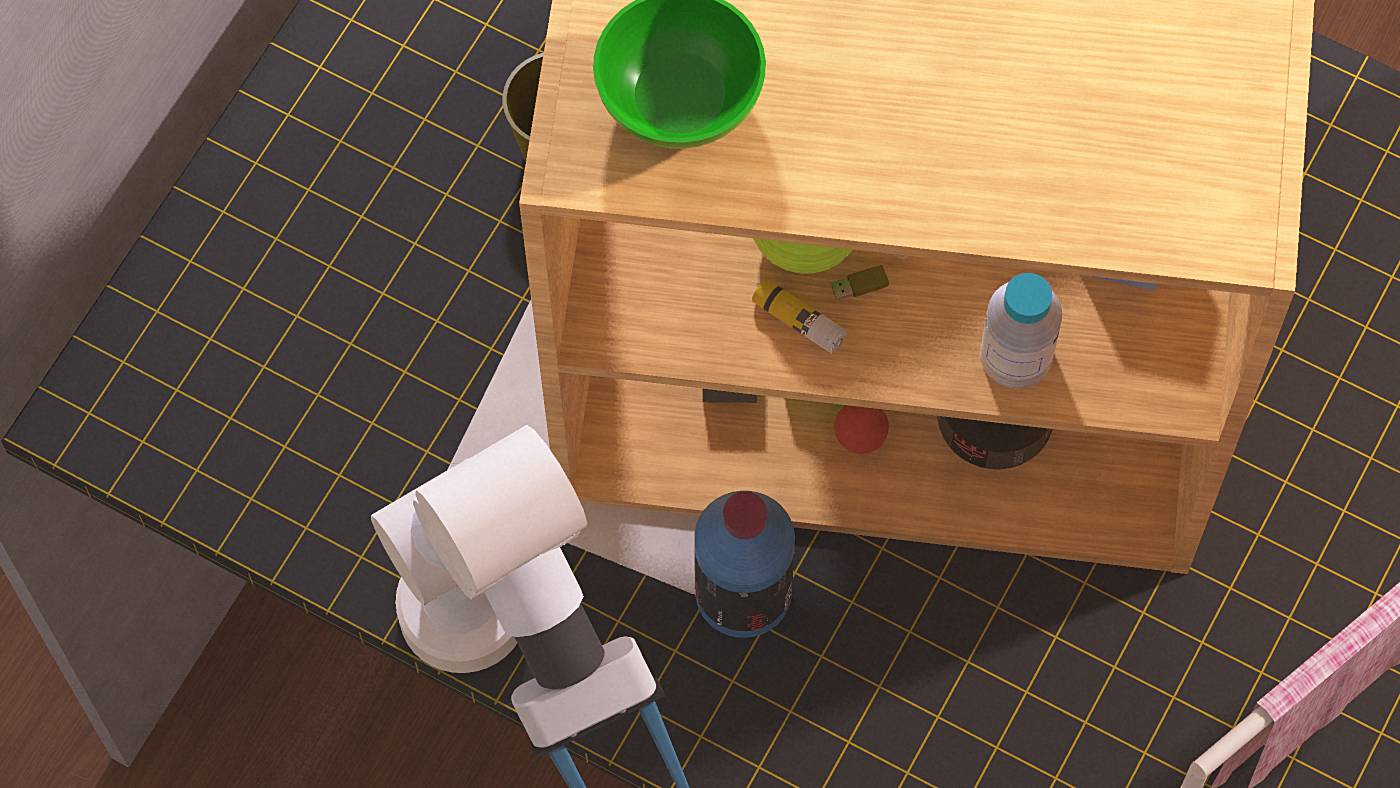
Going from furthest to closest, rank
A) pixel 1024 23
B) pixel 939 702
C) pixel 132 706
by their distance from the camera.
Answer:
pixel 132 706 → pixel 939 702 → pixel 1024 23

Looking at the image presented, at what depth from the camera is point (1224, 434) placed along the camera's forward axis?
2.23 meters

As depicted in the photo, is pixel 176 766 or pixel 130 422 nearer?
pixel 130 422

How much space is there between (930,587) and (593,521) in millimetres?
250

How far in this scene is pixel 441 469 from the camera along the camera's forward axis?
2.52 meters

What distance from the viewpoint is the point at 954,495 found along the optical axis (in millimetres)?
2495

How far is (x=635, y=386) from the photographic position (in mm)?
2529

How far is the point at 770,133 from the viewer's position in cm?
206.3

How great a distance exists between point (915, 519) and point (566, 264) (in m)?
0.38

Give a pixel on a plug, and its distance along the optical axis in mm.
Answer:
(860, 283), 2283 mm

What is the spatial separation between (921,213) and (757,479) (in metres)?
0.50

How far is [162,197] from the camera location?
108.65 inches

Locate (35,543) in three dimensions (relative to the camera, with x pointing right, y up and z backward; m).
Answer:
(-0.555, -0.125, -2.860)

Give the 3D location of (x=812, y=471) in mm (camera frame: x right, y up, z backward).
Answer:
(82, -57, -2503)

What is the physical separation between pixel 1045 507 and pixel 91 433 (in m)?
0.70

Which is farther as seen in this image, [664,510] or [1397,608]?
[664,510]

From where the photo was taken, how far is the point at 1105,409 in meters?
2.26

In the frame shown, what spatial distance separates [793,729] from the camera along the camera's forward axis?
2442 mm
